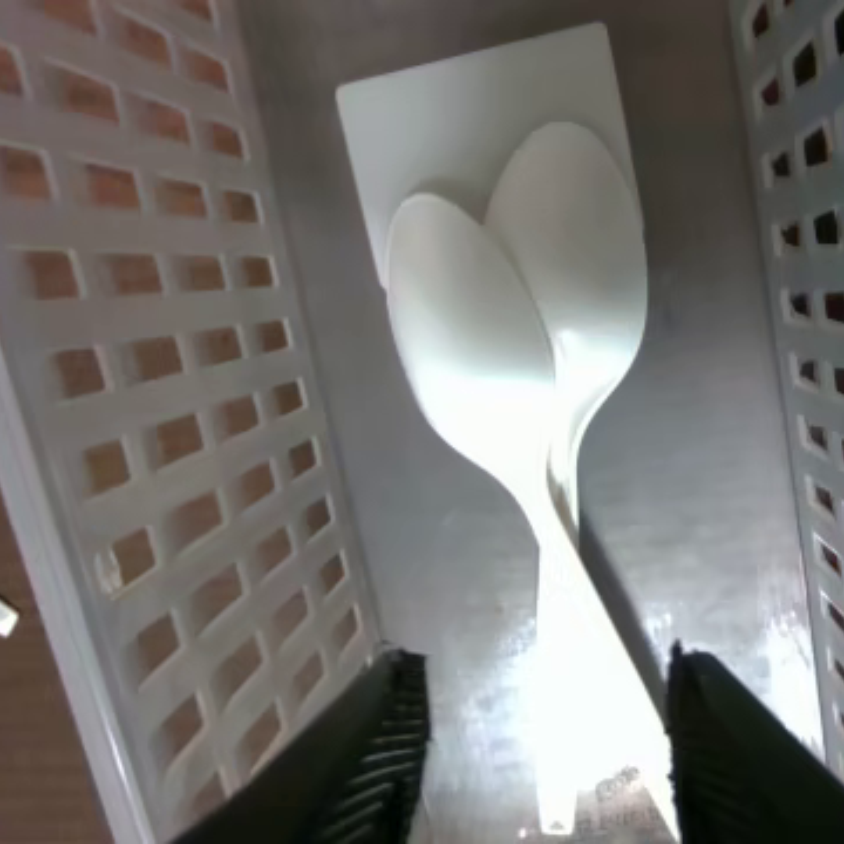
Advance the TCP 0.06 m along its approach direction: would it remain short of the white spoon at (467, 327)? Yes
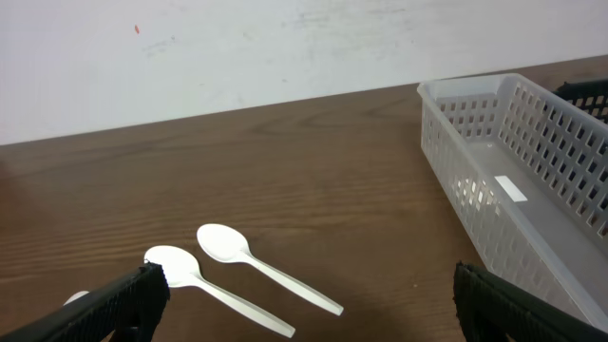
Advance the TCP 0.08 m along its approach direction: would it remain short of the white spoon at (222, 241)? Yes
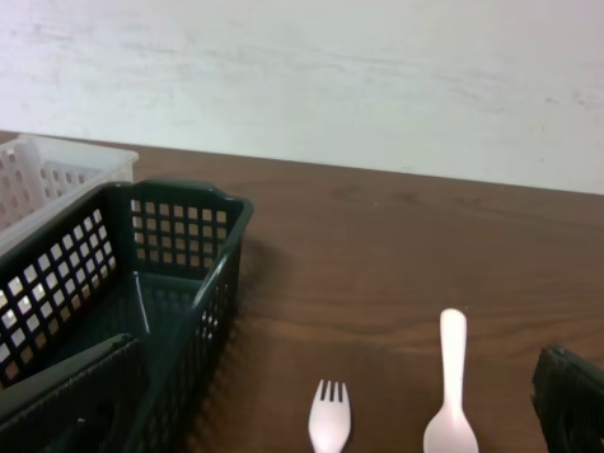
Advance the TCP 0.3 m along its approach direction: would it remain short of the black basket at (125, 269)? No
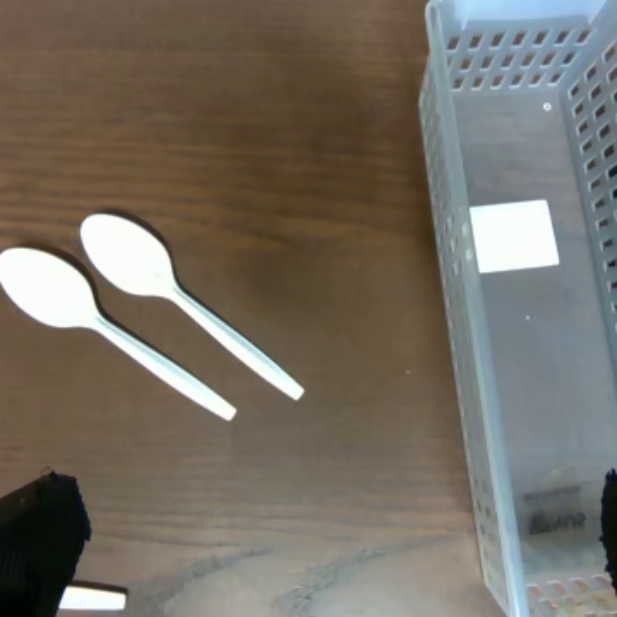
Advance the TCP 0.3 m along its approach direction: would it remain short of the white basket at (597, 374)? No
